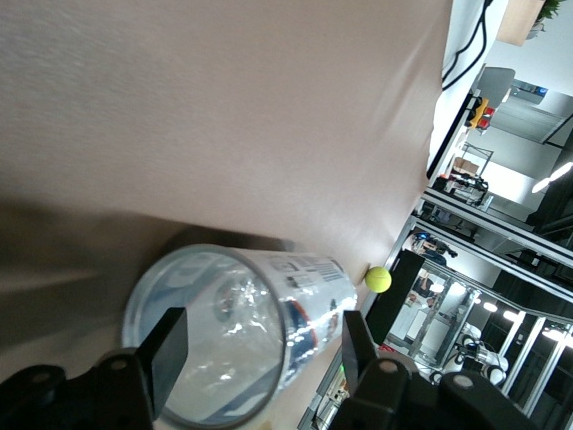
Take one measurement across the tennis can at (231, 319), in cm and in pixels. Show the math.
Physical size ≈ 7.8 cm
Opposite edges: (169, 253), (290, 382)
Size in the image = √((290 − 169)² + (382 − 253)²) = 177 px
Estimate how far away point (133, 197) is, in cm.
14.2
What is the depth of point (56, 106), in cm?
10.2
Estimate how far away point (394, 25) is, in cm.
32.0
